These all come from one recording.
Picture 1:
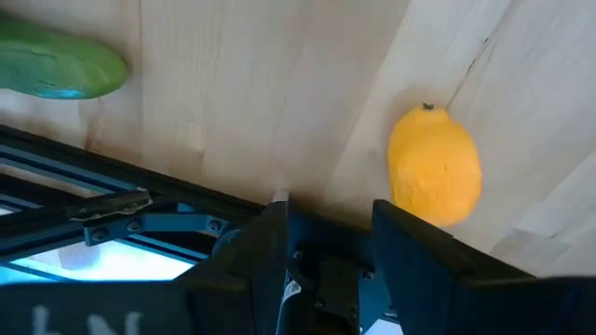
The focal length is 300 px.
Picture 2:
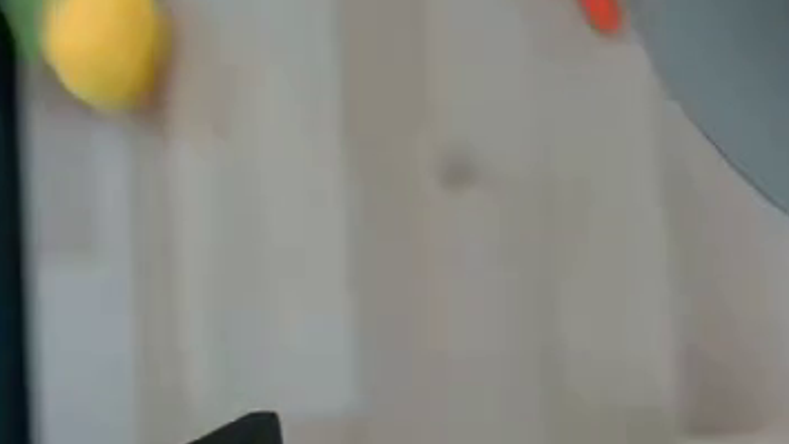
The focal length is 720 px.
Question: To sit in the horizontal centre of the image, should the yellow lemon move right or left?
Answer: Right.

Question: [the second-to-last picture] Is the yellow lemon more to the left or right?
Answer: Right.

